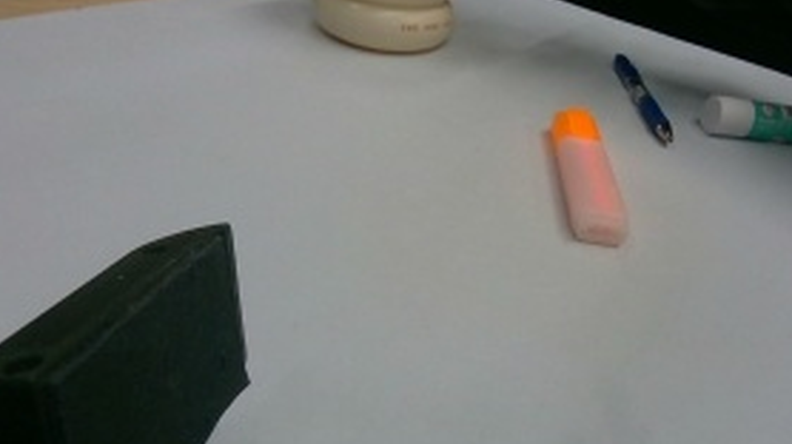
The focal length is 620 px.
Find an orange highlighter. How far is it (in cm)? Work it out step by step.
Location: (585, 172)
Edge pixels: (563, 184), (610, 172)
Size in the image = √((610 − 563)² + (184 − 172)²) = 49 px
Actual size ≈ 2.5 cm
Distance from the camera = focal length × actual size ÷ size in the image = 620 × 2.5 ÷ 49 = 31.6 cm
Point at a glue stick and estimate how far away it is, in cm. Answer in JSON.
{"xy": [762, 120], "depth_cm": 41.6}
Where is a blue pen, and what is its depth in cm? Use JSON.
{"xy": [628, 75], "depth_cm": 46.9}
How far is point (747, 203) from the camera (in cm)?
35.0
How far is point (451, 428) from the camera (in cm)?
18.9
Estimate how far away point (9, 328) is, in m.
0.19
